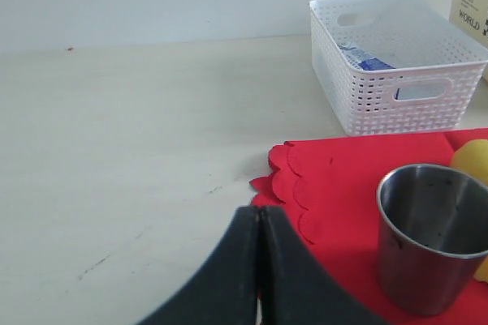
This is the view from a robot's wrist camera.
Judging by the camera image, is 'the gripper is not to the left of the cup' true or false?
False.
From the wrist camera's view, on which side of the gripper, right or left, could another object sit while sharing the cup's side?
Right.
